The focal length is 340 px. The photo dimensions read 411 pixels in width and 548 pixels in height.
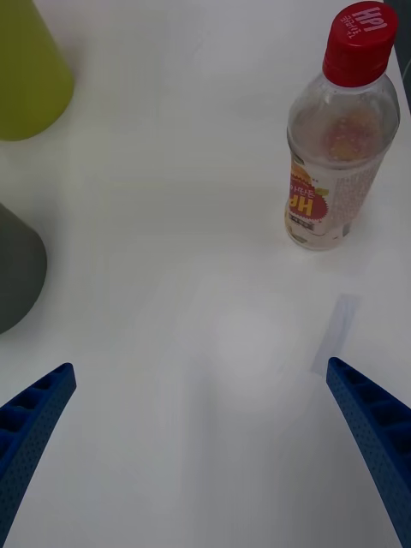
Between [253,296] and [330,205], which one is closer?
[330,205]

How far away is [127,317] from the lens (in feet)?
1.204

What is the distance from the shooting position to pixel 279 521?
0.934ft

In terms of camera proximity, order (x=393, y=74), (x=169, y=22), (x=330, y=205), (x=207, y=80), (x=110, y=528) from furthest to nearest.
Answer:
1. (x=169, y=22)
2. (x=207, y=80)
3. (x=393, y=74)
4. (x=110, y=528)
5. (x=330, y=205)

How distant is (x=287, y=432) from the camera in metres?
0.303

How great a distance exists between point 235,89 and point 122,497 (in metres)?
0.476

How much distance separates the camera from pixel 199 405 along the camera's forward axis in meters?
0.325

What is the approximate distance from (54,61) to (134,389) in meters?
0.430

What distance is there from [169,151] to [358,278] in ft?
0.875

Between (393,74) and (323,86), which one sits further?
(393,74)

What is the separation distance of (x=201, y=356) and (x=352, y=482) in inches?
6.63

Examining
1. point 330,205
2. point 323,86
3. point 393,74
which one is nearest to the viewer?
point 323,86

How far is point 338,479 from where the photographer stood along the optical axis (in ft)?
0.934

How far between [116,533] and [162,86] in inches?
20.31

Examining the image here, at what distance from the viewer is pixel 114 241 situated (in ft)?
1.306

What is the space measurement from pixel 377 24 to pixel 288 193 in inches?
8.55

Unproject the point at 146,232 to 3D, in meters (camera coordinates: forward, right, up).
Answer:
(0.392, -0.067, 0.050)

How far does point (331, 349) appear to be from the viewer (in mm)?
315

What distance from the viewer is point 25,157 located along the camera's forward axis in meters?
0.471

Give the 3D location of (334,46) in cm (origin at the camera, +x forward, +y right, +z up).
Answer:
(16.1, 6.3, 11.1)

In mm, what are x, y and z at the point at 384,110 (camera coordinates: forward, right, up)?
(189, 102, 94)

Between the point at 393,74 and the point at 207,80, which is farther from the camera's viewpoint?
the point at 207,80

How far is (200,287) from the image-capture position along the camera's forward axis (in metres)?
0.360
